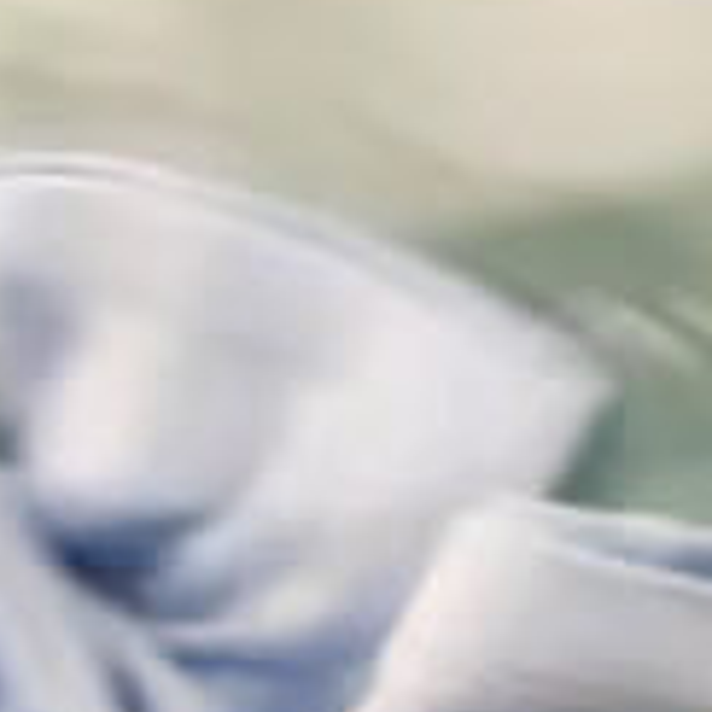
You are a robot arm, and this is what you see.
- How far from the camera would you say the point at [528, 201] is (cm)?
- Approx. 22.1 centimeters
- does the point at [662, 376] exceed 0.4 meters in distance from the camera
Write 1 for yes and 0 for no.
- 0
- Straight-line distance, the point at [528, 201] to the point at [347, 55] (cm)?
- Approx. 4.1 centimeters
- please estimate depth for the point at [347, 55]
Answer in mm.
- Approx. 234 millimeters
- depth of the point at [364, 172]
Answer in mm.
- Approx. 241 millimeters
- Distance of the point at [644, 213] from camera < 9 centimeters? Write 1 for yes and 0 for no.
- 0
